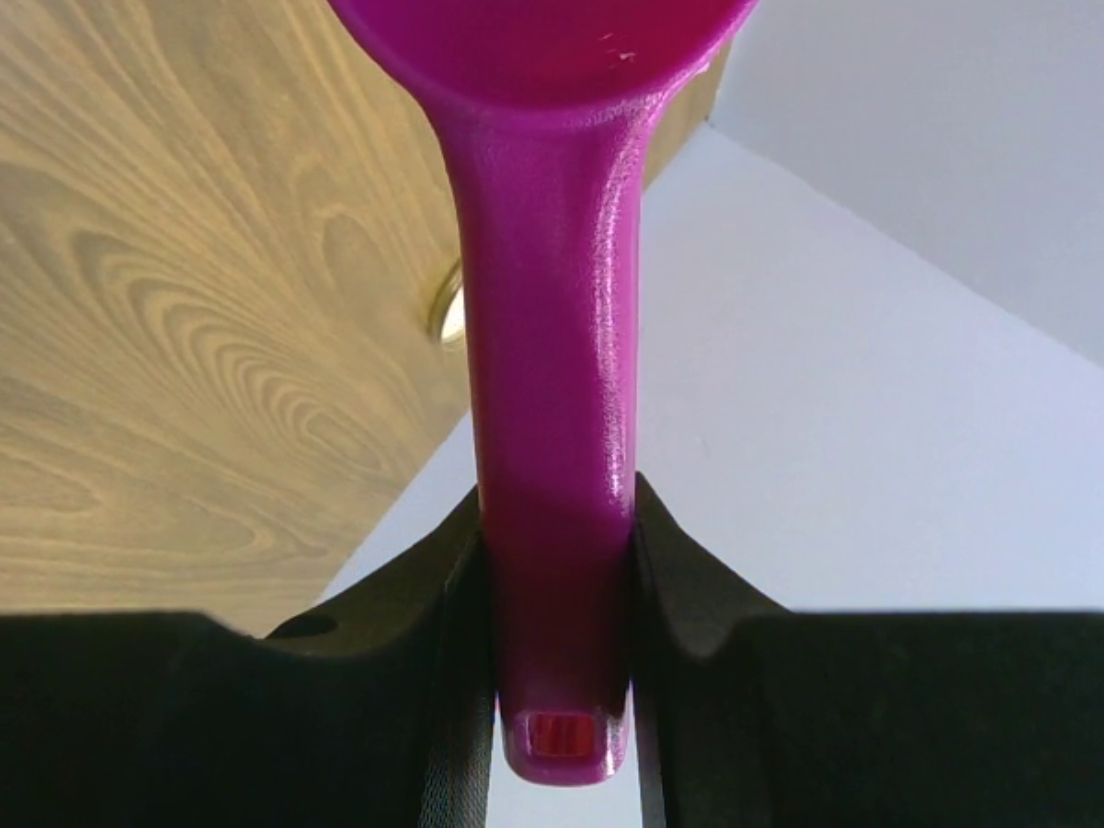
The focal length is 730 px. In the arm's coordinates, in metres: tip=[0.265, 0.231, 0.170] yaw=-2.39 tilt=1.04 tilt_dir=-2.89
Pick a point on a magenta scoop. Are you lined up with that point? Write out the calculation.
Magenta scoop: pixel (541, 56)
Where the gripper would land if it went straight down: (23, 123)
Gap right in the picture ≈ 0.031 m
Gap up in the picture ≈ 0.080 m
Picture right, in the arm's axes = (cos(yaw), sin(yaw)) = (cos(-2.39), sin(-2.39)) = (-0.731, -0.683)
Picture up, in the arm's axes = (-sin(yaw), cos(yaw)) = (0.683, -0.731)
Move = gap right · picture right + gap up · picture up = 0.031 · (-0.731, -0.683) + 0.080 · (0.683, -0.731) = (0.032, -0.080) m
Goal = tip + move = (0.265, 0.231) + (0.032, -0.080) = (0.297, 0.151) m
Distance to move = √(0.032² + (-0.080)²) = 0.086 m
Lined up (within 0.02 m)? 0.086 ≥ 0.02, so no
